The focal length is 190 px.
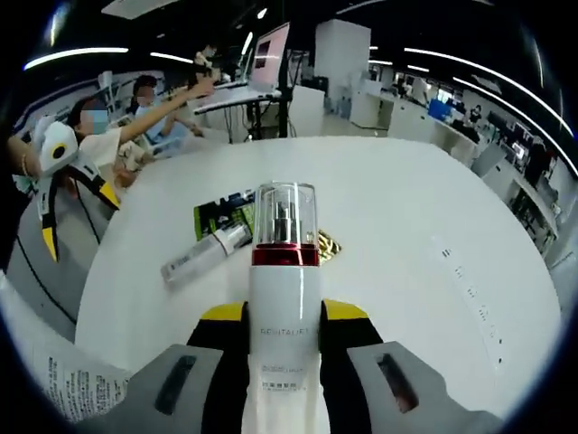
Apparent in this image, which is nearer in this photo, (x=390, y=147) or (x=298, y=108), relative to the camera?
(x=390, y=147)

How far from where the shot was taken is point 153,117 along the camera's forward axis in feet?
1.733

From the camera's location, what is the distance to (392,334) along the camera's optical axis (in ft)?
0.506

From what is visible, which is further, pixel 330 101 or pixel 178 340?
pixel 330 101

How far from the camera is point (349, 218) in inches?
11.35

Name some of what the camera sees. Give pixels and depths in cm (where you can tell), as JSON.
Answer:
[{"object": "round white table", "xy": [415, 244], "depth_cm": 24.4}, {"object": "small gold packet", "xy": [327, 246], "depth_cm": 24.4}, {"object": "clear tube", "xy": [203, 255]}]

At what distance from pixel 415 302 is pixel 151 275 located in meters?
0.344

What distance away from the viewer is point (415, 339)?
5.66 inches

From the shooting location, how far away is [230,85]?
3.320 ft

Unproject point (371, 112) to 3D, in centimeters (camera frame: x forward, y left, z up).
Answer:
(290.2, -158.6, 196.2)

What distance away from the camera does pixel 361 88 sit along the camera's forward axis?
2642 mm

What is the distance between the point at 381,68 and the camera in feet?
10.535

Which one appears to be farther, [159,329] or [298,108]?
[298,108]

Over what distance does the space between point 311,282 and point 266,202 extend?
0.167ft

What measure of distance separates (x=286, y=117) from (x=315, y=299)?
0.765 m

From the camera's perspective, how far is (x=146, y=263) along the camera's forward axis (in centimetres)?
21.9

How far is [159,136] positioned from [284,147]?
1248mm

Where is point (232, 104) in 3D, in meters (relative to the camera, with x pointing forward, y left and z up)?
(0.468, 0.154, 0.329)
